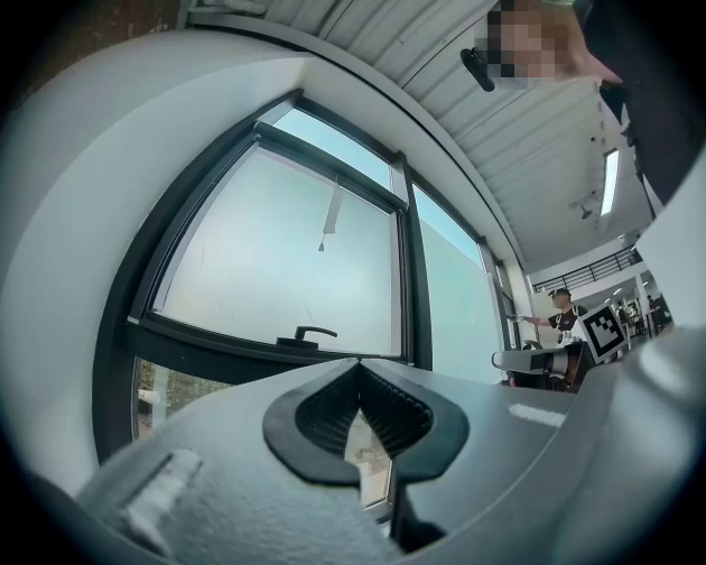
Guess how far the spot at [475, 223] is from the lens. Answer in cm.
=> Around 170.2 cm.
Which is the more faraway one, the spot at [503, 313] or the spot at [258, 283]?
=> I'd go with the spot at [503, 313].
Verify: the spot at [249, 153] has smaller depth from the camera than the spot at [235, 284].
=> No
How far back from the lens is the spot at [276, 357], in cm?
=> Somewhere near 35.7 cm.
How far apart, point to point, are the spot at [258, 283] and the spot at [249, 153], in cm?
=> Around 52.5 cm, point to point.
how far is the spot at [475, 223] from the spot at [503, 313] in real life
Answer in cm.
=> Straight line: 109.4 cm.
